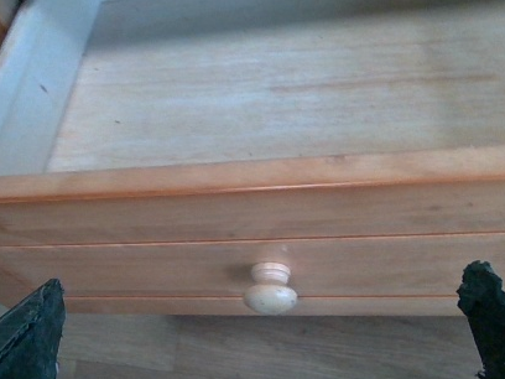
Please say distance from gripper finger tip until the round wooden knob at column 269, row 299. (in m) Number only. Answer: 0.121
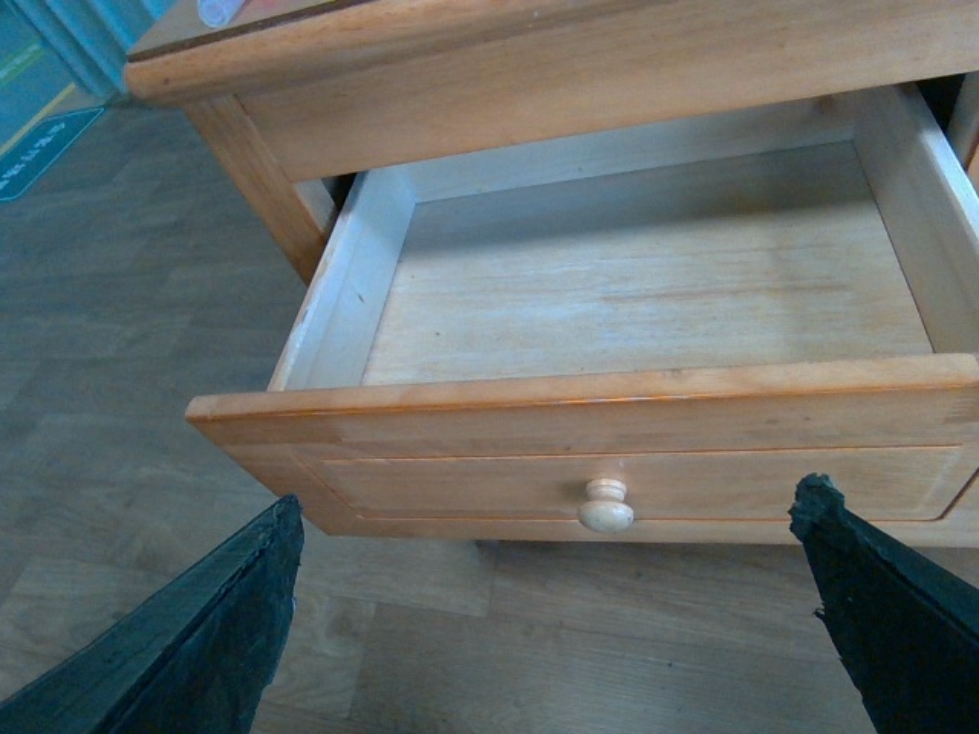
Please say distance from gripper finger tip until the round wooden knob at column 603, row 513. (in m) Number only. Answer: 0.173
